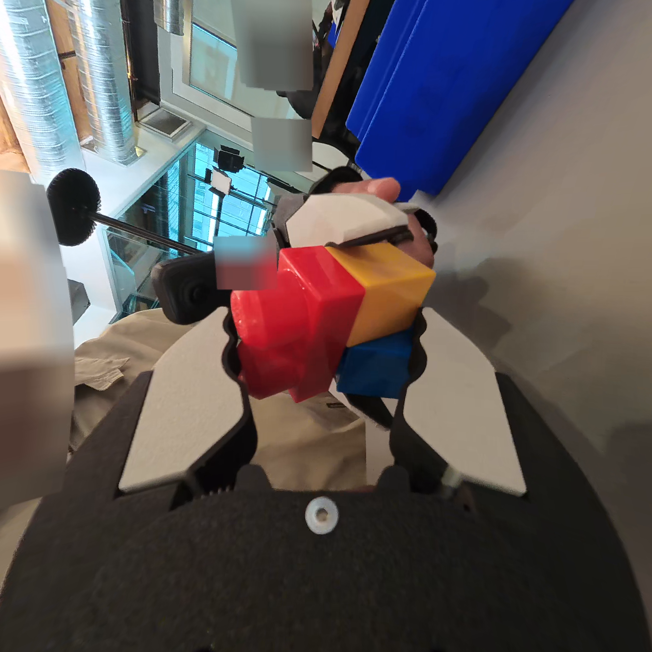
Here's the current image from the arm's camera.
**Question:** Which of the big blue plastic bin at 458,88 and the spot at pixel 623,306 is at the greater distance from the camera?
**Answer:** the big blue plastic bin at 458,88

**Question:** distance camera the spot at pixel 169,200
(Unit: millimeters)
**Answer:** 4367 mm

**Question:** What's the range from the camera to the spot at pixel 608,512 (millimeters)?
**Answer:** 108 mm

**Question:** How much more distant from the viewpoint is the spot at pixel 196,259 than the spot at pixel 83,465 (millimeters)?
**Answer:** 125 mm

